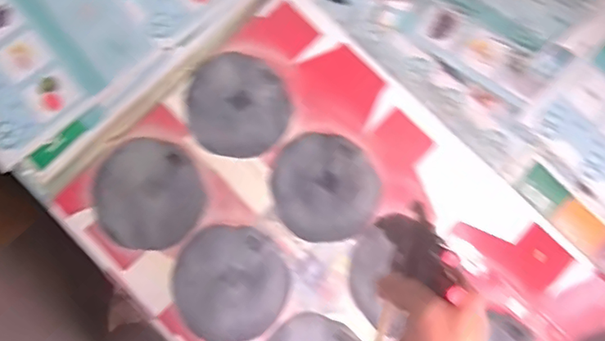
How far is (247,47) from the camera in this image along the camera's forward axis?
0.77 metres

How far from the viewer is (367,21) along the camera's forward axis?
2.638 feet

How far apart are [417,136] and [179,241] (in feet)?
1.18

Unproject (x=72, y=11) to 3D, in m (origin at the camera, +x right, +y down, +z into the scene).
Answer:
(-0.336, -0.231, 0.756)

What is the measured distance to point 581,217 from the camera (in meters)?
0.81

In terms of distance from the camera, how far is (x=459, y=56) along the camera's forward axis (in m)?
0.82

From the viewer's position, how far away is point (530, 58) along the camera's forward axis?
2.727 feet

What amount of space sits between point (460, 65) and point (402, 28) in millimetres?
102

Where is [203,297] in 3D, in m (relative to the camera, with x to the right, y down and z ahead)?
(-0.130, 0.162, 0.708)

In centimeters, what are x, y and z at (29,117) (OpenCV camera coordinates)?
(-38.0, -7.4, 72.3)

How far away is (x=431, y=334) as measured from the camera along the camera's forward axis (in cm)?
43.6

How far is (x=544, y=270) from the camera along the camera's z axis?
2.544 ft

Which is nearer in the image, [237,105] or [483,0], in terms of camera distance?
[237,105]

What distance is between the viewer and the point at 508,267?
77.1 cm

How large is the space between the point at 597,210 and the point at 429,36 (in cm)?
34.0

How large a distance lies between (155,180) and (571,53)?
2.108 feet

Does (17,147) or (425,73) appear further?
(425,73)

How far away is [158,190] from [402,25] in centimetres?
42.9

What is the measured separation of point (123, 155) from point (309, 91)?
0.899ft

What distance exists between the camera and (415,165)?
2.519 ft
